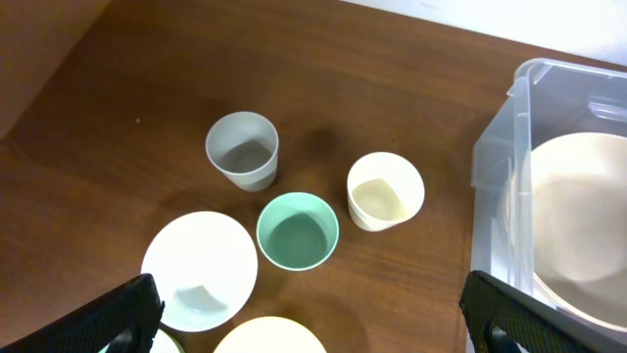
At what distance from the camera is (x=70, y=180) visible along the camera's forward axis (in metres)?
0.42

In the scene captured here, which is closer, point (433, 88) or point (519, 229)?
point (519, 229)

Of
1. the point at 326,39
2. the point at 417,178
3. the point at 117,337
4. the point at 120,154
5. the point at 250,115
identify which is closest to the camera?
the point at 117,337

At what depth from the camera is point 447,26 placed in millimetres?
526

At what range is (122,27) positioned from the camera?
529 millimetres

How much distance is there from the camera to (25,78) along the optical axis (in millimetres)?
457

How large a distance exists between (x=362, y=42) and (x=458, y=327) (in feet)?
1.40

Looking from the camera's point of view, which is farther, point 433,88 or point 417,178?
point 433,88

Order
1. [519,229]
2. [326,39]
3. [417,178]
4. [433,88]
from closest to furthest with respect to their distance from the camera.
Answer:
[519,229] → [417,178] → [433,88] → [326,39]

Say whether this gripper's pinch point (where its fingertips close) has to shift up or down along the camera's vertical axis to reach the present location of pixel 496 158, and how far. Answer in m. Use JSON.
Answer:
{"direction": "up", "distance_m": 0.054}

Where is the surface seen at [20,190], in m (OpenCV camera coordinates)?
(-0.389, 0.017, 0.416)

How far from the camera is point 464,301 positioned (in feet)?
0.31

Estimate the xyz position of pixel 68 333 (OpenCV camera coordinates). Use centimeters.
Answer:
(-4.8, 3.0, 6.1)

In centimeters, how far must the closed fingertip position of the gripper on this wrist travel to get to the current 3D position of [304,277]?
28.9

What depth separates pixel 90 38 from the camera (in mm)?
520

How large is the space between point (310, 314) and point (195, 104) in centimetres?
33.1

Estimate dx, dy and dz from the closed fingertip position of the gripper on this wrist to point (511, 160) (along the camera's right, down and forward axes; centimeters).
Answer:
(18.4, -5.0, 19.8)

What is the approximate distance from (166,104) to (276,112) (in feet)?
0.54

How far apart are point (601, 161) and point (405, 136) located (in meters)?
0.23

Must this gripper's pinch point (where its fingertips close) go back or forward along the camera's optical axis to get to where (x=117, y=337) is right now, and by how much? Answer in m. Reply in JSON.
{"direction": "back", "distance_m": 0.020}

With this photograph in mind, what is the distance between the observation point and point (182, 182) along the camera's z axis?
41.9 cm

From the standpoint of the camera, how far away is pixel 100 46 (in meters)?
0.51

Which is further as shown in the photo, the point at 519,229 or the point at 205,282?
the point at 205,282

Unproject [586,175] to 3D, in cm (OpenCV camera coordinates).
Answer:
(33.1, -0.3, 38.4)

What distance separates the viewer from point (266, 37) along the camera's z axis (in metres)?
0.52

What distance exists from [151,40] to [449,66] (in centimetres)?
48.1

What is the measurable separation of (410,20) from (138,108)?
17.98 inches
